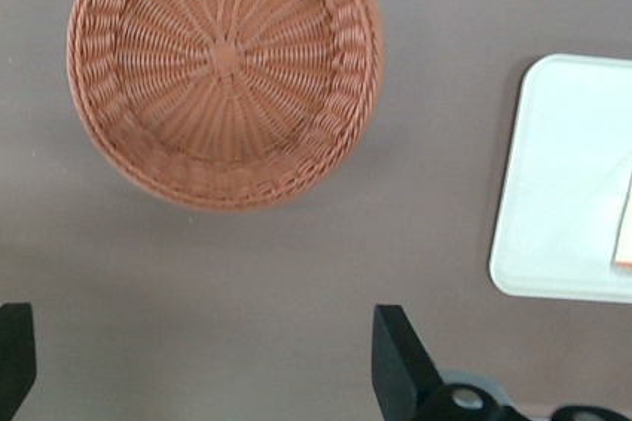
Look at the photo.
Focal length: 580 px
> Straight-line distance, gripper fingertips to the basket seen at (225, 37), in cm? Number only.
43.8
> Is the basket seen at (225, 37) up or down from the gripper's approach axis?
up
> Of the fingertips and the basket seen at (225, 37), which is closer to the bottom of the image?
the fingertips
